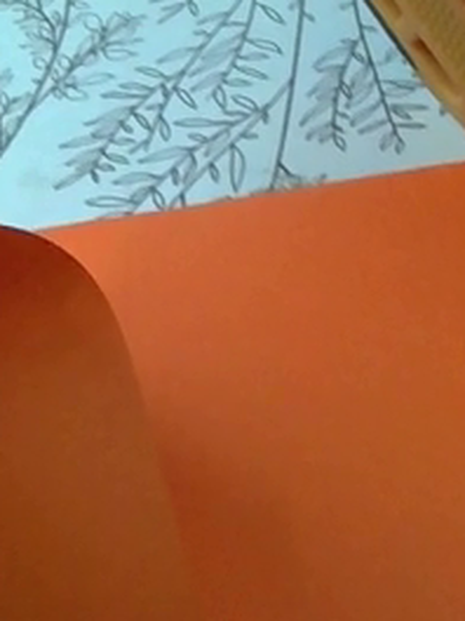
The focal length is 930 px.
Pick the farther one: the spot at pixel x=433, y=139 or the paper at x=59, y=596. The spot at pixel x=433, y=139.
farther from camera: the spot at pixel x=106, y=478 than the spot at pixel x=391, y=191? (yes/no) No.
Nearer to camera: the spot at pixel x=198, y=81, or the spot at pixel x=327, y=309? The spot at pixel x=327, y=309.
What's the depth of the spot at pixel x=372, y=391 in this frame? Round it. 4 inches.
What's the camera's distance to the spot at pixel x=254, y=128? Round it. 5 inches.
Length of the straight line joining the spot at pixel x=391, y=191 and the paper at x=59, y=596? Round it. 3 inches.
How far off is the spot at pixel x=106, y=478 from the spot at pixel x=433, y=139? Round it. 3 inches.
